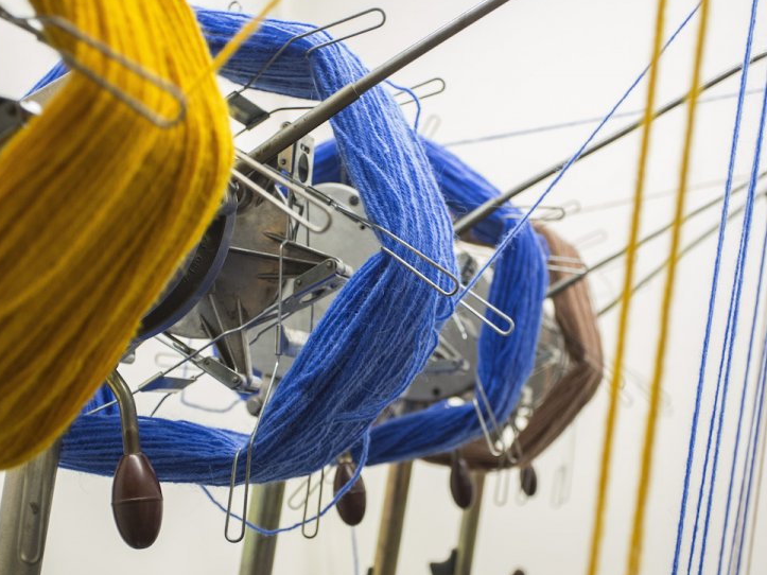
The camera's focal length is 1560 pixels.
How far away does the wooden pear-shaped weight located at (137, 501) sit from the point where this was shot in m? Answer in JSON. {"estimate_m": 1.3}
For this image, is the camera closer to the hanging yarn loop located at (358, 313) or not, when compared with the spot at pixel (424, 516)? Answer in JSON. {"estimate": true}
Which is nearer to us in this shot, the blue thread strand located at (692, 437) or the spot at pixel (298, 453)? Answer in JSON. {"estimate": "blue thread strand located at (692, 437)"}
